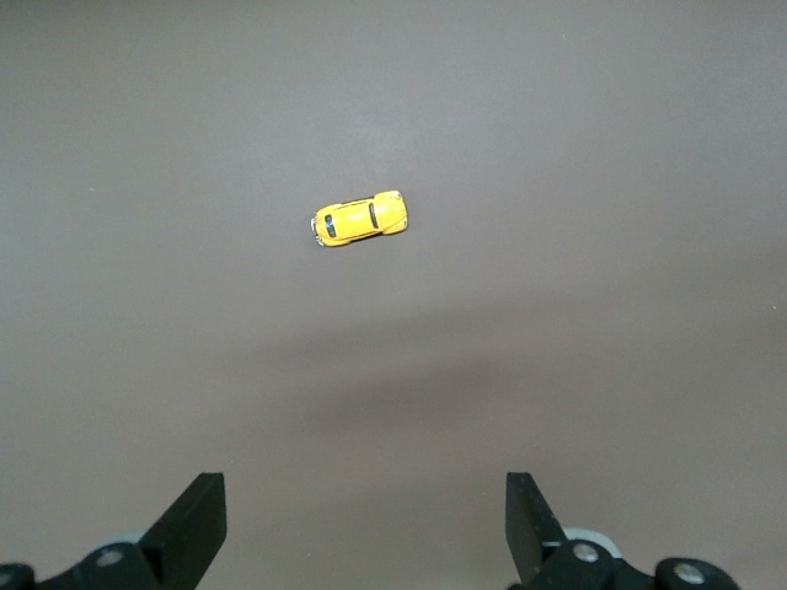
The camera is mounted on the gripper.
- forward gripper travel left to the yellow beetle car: 15.2 inches
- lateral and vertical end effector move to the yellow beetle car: Left: 2.2 inches, up: 4.5 inches
